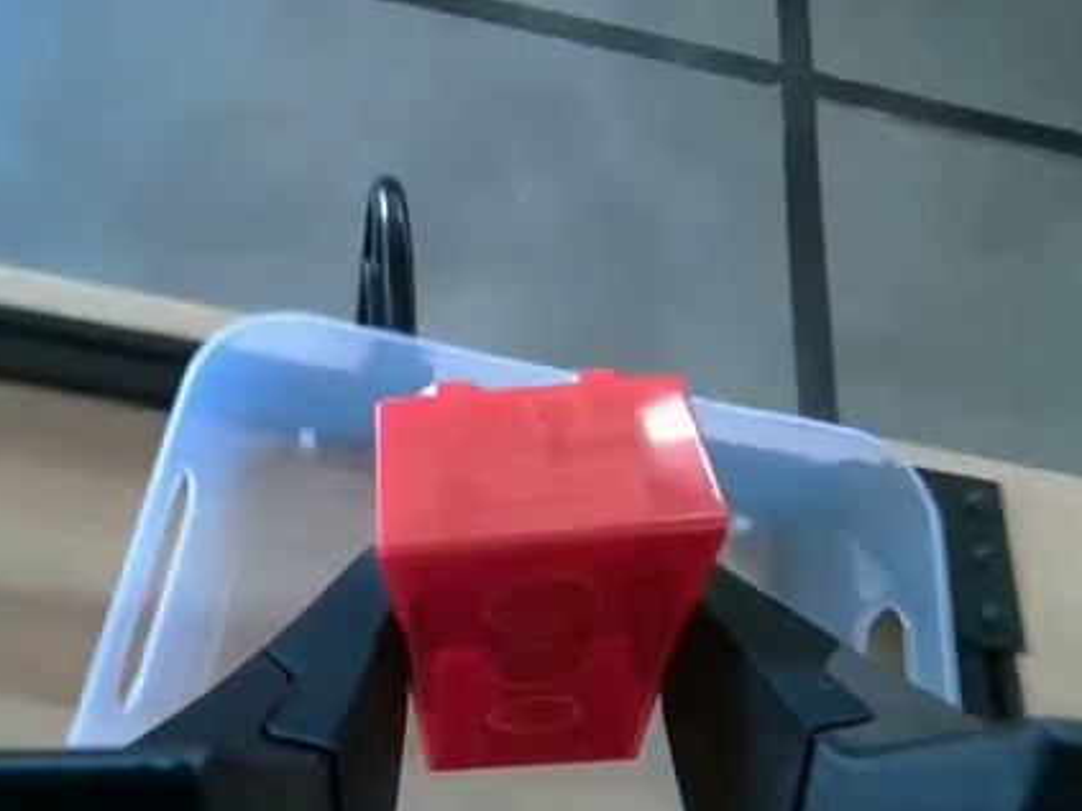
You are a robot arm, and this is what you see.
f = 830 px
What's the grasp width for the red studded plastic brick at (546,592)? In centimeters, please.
3.0 cm.

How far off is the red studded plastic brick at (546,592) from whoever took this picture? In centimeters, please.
7.7 cm.

